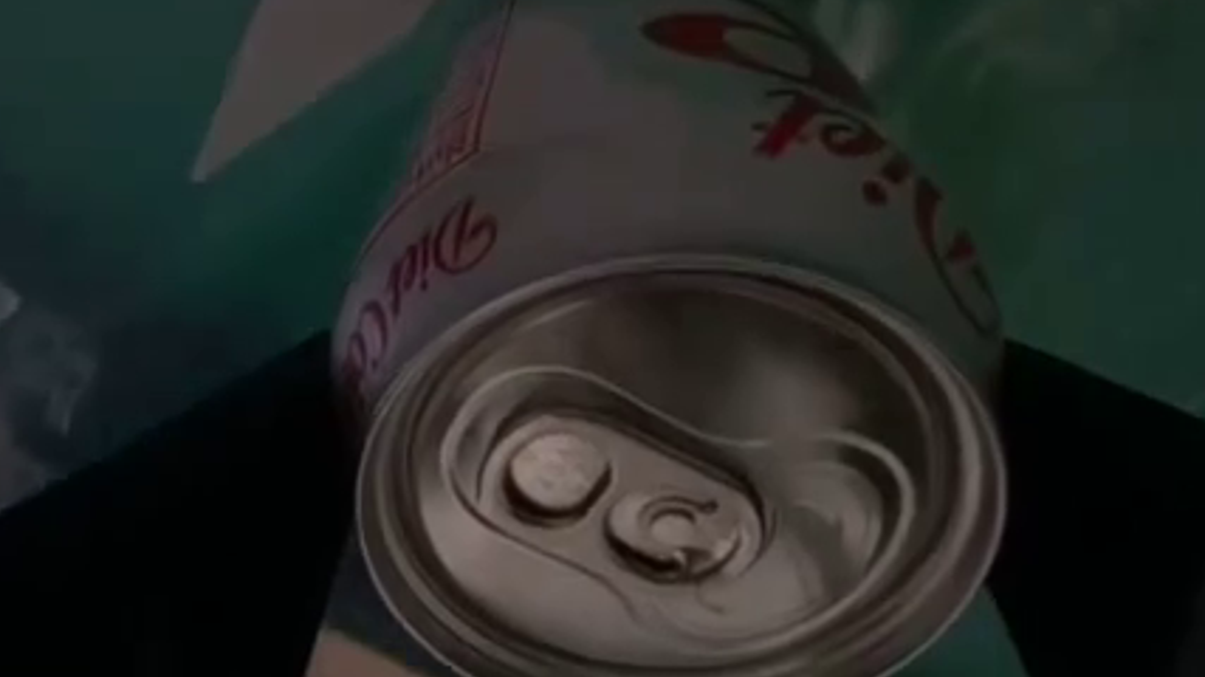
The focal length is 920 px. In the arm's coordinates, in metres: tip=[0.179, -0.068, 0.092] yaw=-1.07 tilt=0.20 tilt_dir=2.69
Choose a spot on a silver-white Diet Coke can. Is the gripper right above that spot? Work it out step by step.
Silver-white Diet Coke can: pixel (670, 306)
Spot straight below the gripper: (633, 371)
Error right in the picture ≈ 0.004 m
Error up in the picture ≈ 0.024 m
Picture right, in the arm's axes = (cos(yaw), sin(yaw)) = (cos(-1.07), sin(-1.07)) = (0.480, -0.877)
Picture up, in the arm's axes = (-sin(yaw), cos(yaw)) = (0.877, 0.480)
Move = error right × picture right + error up × picture up = 0.004 × (0.480, -0.877) + 0.024 × (0.877, 0.480) = (0.023, 0.008) m
New position = tip + move = (0.179, -0.068) + (0.023, 0.008) = (0.202, -0.060) m
Distance to move = √(0.023² + 0.008²) = 0.024 m
Lined up (within 0.02 m)? 0.024 ≥ 0.02, so no
